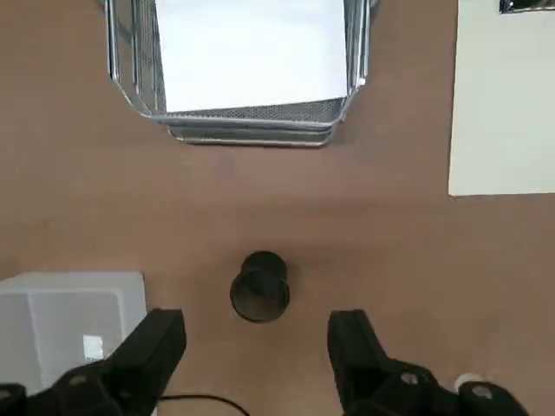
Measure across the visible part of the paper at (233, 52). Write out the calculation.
Physical span ≈ 20.9 cm
Endpoints: (161, 56), (345, 48)
Span in pixels = √((345 − 161)² + (56 − 48)²) = 184 px
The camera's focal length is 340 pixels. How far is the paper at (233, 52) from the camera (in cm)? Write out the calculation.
Distance = focal length × physical span / span in pixels = 340 × 20.9 / 184 = 38.6 cm
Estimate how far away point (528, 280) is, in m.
0.592
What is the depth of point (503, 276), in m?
0.592
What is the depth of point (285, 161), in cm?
56.1
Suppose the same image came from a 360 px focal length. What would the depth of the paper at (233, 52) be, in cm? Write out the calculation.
Distance = focal length × physical span / span in pixels = 360 × 20.9 / 184 = 40.9 cm
